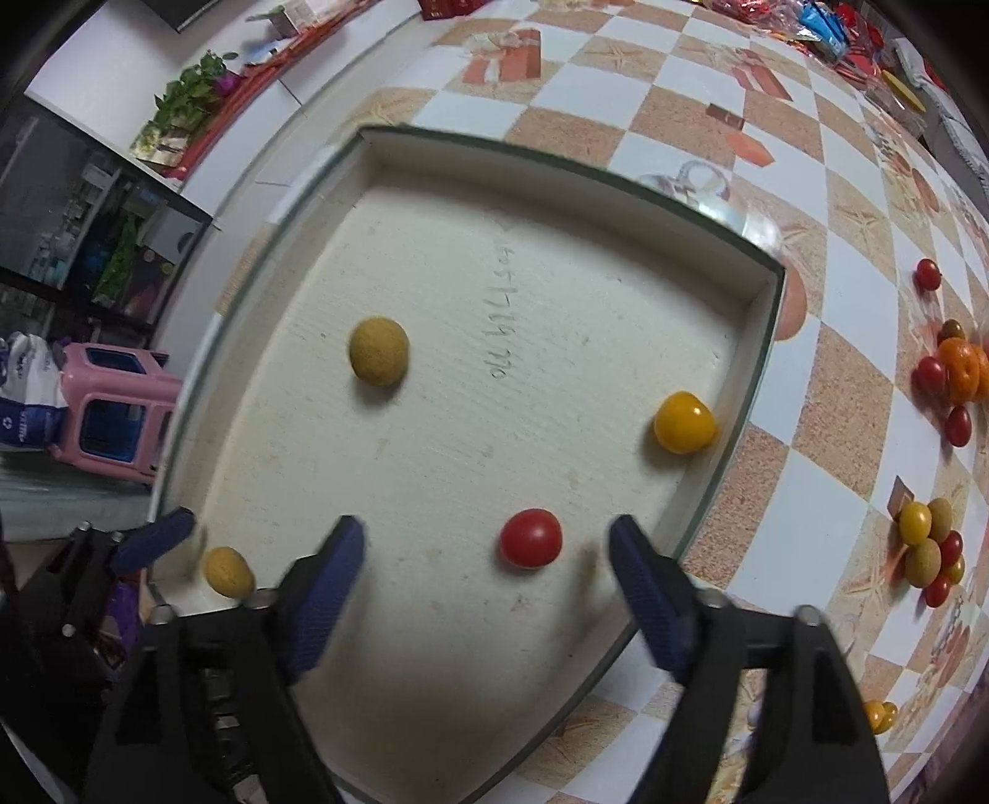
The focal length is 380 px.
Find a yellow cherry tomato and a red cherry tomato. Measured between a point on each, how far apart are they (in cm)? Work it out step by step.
Yellow cherry tomato: pixel (685, 425), depth ≈ 11.5 cm
Red cherry tomato: pixel (530, 537), depth ≈ 12.0 cm
Gap across the image ≈ 6.4 cm
Depth gap = 12.0 − 11.5 = 0.5 cm
Distance = √(gap across the image² + depth gap²) = √(6.4² + 0.5²) = 6.4 cm
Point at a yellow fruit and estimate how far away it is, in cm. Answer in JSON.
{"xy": [228, 573], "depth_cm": 14.3}
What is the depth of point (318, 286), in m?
0.17
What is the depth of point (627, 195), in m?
0.12
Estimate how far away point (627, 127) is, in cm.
15.4
